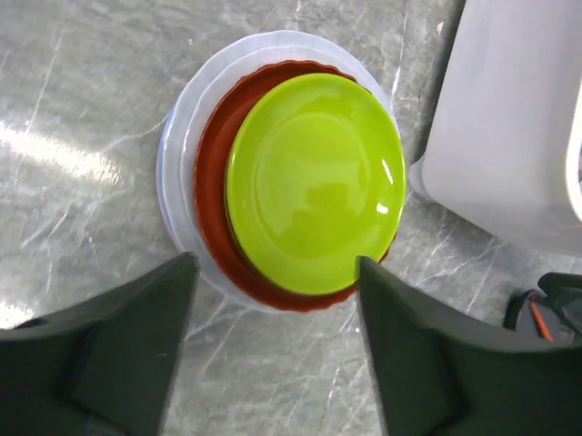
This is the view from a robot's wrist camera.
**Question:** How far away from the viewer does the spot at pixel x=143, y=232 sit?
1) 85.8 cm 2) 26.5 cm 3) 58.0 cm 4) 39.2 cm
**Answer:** 2)

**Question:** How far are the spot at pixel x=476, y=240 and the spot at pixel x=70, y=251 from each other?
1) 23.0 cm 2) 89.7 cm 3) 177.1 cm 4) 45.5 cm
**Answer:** 4)

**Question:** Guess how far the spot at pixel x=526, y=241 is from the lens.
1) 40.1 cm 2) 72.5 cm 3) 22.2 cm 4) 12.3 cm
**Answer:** 1)

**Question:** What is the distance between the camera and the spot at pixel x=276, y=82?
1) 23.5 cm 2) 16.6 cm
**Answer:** 1)

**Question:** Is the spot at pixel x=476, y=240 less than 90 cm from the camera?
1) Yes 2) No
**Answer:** 1)

